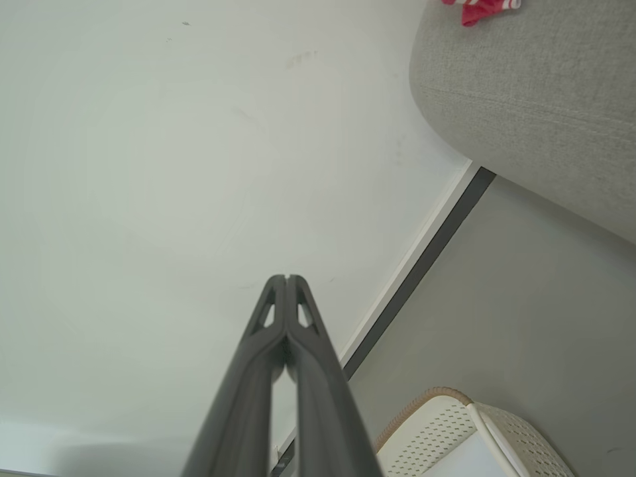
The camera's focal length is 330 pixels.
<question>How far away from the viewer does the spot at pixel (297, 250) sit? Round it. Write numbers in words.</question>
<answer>sixty-six centimetres</answer>
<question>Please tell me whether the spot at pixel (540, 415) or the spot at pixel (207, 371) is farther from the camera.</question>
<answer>the spot at pixel (207, 371)</answer>
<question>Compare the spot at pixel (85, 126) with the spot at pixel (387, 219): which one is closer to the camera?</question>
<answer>the spot at pixel (85, 126)</answer>
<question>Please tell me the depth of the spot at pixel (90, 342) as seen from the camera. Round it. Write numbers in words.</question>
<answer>sixty-seven centimetres</answer>
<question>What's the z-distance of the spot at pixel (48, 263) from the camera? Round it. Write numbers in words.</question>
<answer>fifty-seven centimetres</answer>
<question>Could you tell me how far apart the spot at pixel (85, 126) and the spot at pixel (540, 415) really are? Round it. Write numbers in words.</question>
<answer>eighty centimetres</answer>
